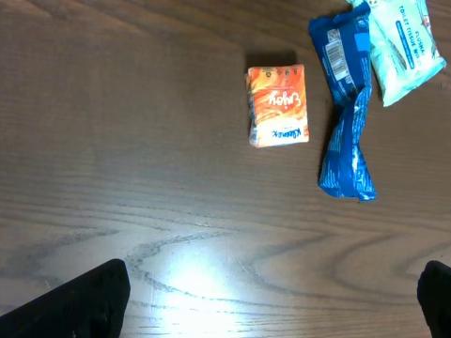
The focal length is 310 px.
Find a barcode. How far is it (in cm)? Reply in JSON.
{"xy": [335, 52], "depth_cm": 29.0}
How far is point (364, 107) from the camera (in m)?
0.284
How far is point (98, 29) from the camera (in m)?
0.263
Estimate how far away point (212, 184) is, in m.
0.306
